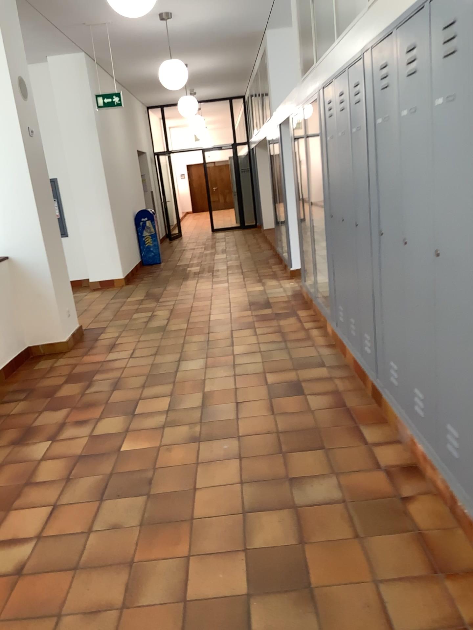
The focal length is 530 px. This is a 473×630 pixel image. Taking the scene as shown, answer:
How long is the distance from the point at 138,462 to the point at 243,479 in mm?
682

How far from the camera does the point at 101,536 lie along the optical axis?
8.13 feet

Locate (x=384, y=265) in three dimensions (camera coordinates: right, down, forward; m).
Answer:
(0.86, -0.24, 3.05)

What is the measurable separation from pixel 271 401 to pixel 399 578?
176 centimetres

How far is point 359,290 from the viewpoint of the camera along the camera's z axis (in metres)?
3.65

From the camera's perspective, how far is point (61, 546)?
8.00 feet

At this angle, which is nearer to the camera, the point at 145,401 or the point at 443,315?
the point at 443,315

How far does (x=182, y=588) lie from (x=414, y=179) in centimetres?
204

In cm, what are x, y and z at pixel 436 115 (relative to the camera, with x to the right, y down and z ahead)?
(80, -77, 211)

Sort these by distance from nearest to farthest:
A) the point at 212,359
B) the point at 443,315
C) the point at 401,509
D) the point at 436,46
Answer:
the point at 436,46, the point at 443,315, the point at 401,509, the point at 212,359

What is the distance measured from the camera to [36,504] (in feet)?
9.18

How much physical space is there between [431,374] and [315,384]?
4.94 feet

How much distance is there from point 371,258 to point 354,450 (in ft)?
3.82

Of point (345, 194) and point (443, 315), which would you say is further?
point (345, 194)

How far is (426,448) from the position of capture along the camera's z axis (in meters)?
2.66

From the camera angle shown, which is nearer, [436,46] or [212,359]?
[436,46]

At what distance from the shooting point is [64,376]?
15.2 feet

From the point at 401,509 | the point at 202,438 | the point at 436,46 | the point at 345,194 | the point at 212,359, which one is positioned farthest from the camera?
the point at 212,359

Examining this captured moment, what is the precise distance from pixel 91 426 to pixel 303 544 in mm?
1893

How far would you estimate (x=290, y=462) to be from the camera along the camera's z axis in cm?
291

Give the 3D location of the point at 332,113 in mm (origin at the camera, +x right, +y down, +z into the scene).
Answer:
(724, -1453, 3918)

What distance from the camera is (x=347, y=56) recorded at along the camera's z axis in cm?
328

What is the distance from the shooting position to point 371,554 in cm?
218
